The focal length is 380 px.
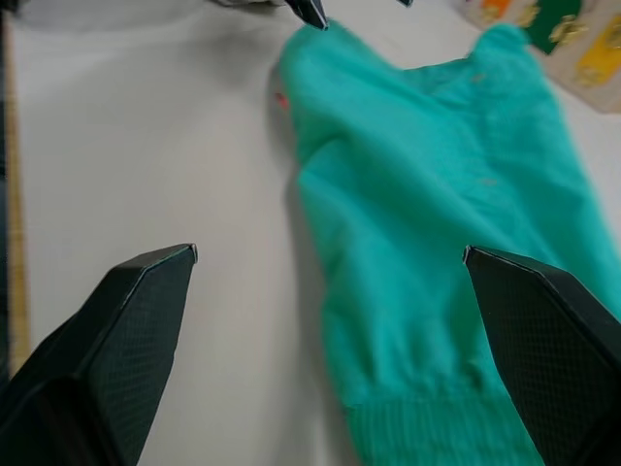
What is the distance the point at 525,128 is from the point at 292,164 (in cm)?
17.2

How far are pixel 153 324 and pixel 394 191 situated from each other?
149 mm

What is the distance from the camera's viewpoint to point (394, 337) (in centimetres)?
15.1

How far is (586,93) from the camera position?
1.705 ft

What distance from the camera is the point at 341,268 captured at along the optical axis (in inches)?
6.55

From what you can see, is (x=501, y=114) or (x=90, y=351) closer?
(x=90, y=351)

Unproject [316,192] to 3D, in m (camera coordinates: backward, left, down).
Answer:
(-0.204, -0.003, -0.020)

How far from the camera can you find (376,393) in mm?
139

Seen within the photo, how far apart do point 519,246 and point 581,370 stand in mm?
168

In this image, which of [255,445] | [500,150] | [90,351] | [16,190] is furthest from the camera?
[500,150]

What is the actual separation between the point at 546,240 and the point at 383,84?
167 millimetres

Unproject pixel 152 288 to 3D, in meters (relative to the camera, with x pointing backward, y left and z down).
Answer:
(-0.074, 0.031, 0.011)

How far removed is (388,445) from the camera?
0.129 m

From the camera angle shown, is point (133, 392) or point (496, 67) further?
point (496, 67)

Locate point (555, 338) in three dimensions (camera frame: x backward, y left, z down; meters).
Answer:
(-0.065, -0.042, 0.019)

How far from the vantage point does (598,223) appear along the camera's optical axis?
0.696 ft

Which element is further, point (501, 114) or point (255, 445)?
point (501, 114)

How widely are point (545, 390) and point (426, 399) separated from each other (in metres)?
0.077

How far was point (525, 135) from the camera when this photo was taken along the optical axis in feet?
0.893

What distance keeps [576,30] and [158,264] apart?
0.651 m

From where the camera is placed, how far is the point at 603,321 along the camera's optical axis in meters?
0.060

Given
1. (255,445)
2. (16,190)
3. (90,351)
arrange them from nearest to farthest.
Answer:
(90,351), (255,445), (16,190)

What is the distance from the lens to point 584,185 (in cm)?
22.5
